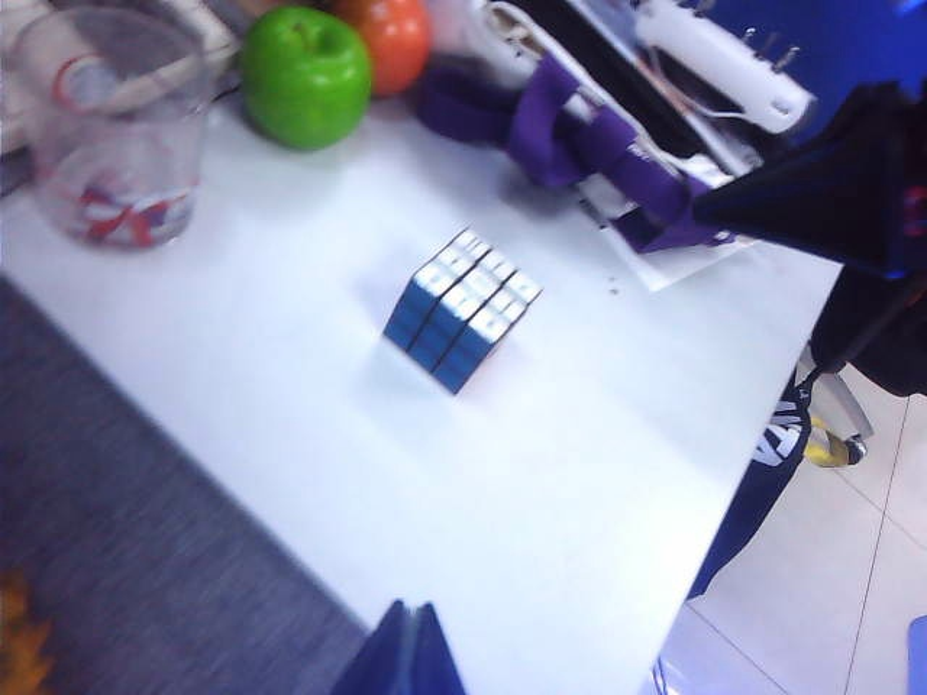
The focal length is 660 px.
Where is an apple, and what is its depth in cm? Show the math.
Pixel: (307, 78)
Opposite edges: (242, 77), (371, 77)
Apparent span = 371 - 242 = 129 px
True span: about 7.6 cm
Depth = focal length * true span / apparent span = 660 * 7.6 / 129 = 38.9 cm
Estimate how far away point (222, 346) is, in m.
0.34
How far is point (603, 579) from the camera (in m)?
0.35
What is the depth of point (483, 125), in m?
0.49
